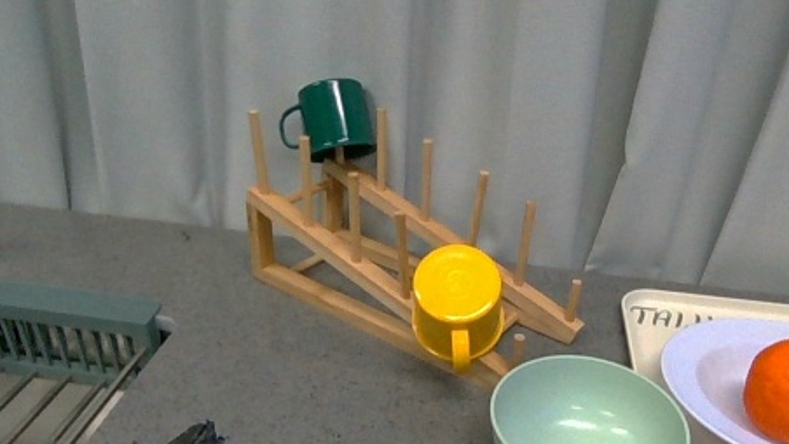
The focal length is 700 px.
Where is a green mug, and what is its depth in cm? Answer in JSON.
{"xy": [330, 107], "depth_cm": 69.3}
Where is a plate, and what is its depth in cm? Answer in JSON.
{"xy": [707, 357], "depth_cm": 62.6}
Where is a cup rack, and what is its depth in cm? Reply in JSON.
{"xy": [336, 212], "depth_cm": 74.7}
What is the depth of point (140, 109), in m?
0.747
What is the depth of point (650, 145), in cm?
67.6
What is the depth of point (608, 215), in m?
0.729
